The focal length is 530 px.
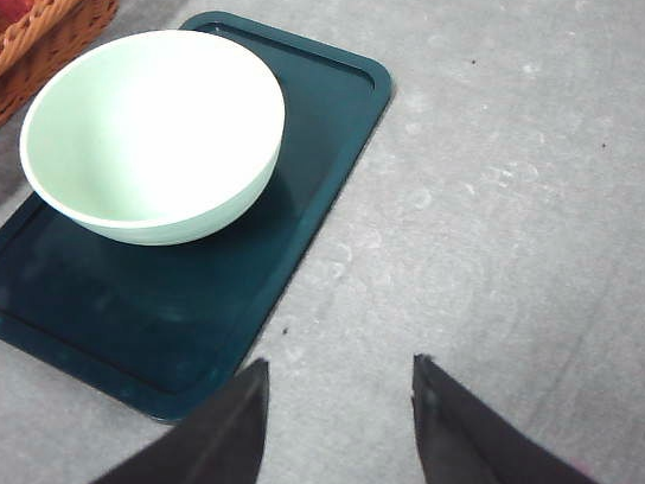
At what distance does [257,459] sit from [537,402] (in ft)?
0.663

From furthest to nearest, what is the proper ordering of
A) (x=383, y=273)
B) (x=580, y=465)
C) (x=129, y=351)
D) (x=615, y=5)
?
(x=615, y=5) → (x=383, y=273) → (x=129, y=351) → (x=580, y=465)

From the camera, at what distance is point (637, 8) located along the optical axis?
16.18 inches

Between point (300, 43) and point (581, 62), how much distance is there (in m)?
0.202

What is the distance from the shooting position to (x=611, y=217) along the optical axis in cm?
31.9

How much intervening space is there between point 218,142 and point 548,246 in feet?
0.664

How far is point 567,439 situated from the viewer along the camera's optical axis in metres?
0.259

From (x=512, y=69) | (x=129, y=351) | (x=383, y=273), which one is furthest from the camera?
(x=512, y=69)

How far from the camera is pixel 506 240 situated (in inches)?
12.33

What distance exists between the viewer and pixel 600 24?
403 mm

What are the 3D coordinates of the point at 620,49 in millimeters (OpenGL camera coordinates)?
(218, 141, -390)

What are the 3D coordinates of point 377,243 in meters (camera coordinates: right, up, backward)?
(0.032, -0.001, -0.313)

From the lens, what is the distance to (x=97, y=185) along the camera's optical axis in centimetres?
29.4

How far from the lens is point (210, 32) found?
0.398 meters

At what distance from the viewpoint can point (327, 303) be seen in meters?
0.295

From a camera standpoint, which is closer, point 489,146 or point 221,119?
point 221,119

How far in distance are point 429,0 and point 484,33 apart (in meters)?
0.053

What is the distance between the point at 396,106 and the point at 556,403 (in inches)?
8.31

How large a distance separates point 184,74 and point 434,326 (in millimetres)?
197

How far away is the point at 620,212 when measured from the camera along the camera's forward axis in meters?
0.321

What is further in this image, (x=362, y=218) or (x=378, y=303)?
(x=362, y=218)

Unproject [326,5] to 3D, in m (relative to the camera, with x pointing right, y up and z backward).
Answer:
(0.003, 0.182, -0.417)

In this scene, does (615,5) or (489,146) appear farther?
(615,5)
